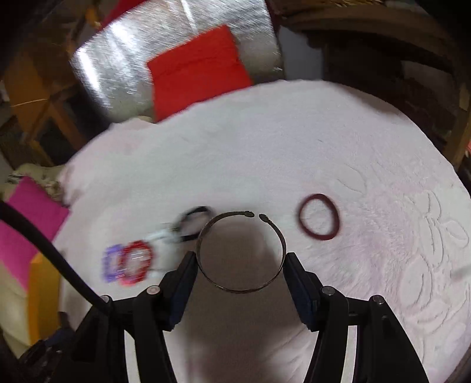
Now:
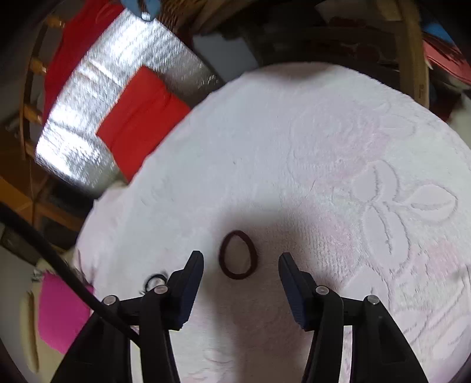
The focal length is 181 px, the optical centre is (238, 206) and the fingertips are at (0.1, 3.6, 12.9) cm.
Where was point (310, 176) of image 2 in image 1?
[388, 178]
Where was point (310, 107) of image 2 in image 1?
[386, 133]
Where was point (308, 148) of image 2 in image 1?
[386, 159]
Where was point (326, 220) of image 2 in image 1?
[398, 214]
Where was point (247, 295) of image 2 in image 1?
[326, 255]
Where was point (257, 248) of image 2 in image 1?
[341, 216]
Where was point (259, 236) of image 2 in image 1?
[344, 206]
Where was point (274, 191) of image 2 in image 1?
[358, 177]
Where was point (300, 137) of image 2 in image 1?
[379, 149]
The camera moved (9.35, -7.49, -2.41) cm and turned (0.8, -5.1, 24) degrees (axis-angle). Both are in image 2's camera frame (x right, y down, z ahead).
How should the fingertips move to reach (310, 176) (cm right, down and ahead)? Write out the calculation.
In image 1: (388, 178)
Lens distortion: too large to triangulate
Depth by eye ~ 17.3 cm
Right of the camera ~ 7.3 cm
Down from the camera ~ -3.1 cm
From the fingertips = (right, down, depth) - fingertips = (7.3, -3.1, 17.3) - (0.1, 3.6, 12.9) = (7.2, -6.7, 4.4) cm
Between the fingers? no
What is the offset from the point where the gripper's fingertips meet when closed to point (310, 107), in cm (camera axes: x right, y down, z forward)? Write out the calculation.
In image 1: (386, 133)
Lens distortion: too large to triangulate
Depth by eye ~ 21.3 cm
Right of the camera ~ 10.2 cm
Down from the camera ~ -14.0 cm
From the fingertips = (right, down, depth) - fingertips = (10.2, -14.0, 21.3) - (0.1, 3.6, 12.9) = (10.1, -17.6, 8.4) cm
Between the fingers? no
